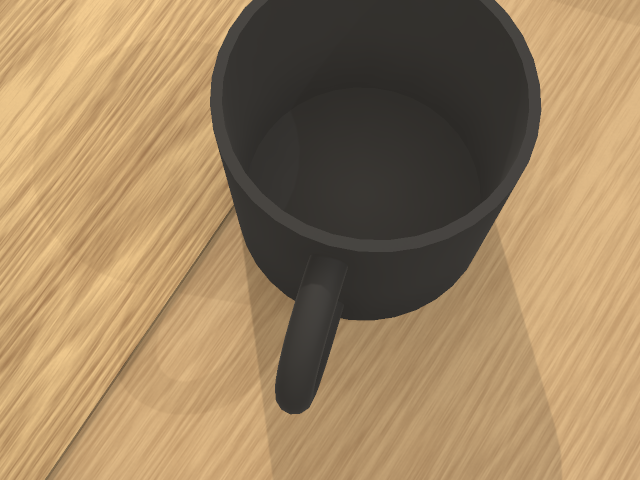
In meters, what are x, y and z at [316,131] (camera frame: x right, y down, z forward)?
(-0.001, -0.036, 0.298)

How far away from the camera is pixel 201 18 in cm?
31.5

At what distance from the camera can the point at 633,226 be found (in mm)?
295

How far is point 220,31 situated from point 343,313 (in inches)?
4.37

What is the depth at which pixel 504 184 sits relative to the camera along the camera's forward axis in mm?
216

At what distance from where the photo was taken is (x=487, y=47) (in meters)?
0.24

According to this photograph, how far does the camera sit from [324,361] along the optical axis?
256mm

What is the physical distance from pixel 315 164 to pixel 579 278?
9.3 cm

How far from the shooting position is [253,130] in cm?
28.2

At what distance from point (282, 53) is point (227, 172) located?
54 mm

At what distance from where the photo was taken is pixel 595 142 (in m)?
0.30

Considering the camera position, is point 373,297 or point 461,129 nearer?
point 373,297

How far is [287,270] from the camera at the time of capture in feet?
0.83

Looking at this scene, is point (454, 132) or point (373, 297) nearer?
point (373, 297)

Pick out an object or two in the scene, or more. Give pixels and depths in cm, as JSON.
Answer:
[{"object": "mug", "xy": [368, 154], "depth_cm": 29.6}]

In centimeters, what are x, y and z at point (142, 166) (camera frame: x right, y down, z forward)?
(-5.9, -2.4, 29.9)

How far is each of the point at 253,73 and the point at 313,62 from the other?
0.03 m

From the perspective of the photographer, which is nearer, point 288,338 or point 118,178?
point 288,338
